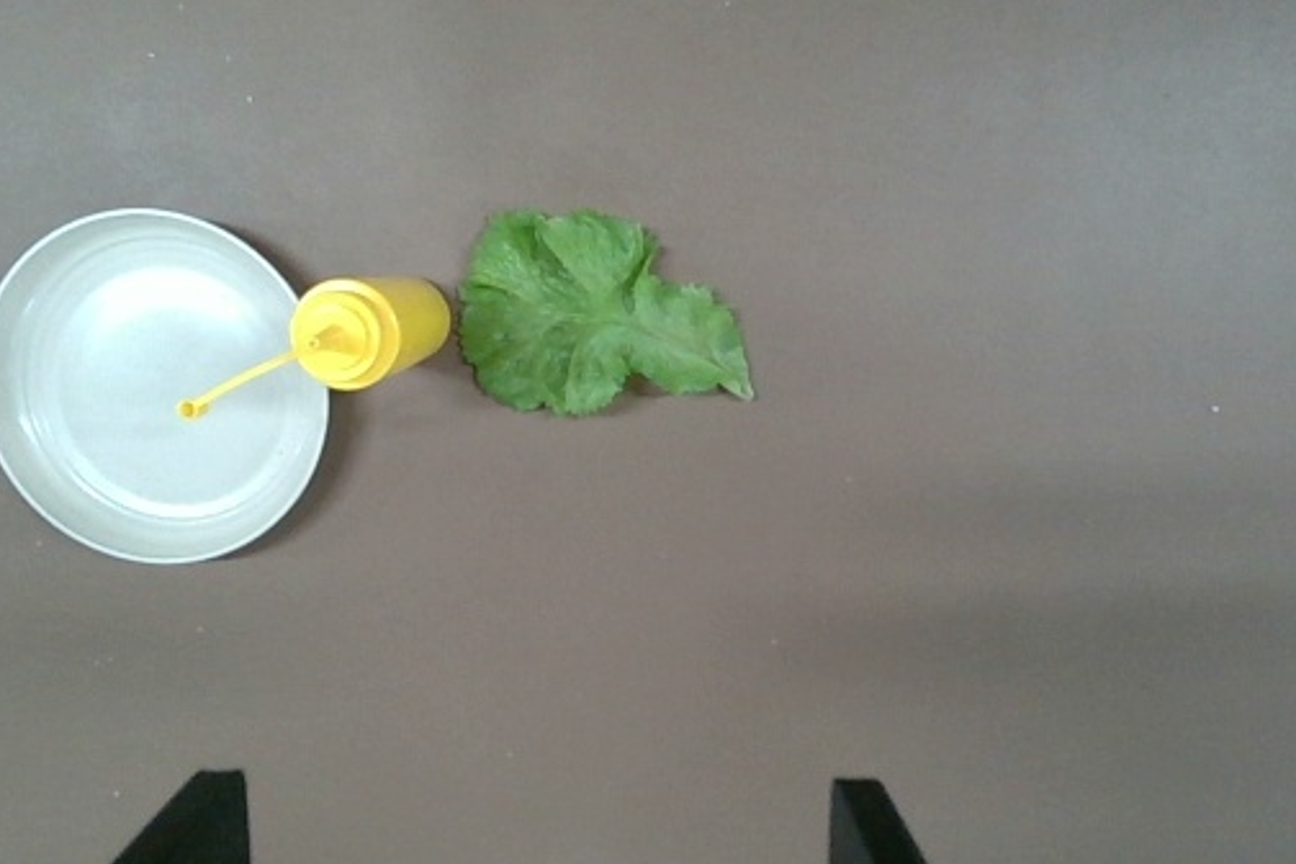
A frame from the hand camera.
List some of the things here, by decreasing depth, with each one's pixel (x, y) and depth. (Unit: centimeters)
- green lettuce leaf: [559, 315]; 55.0 cm
- yellow squeeze bottle: [345, 333]; 41.4 cm

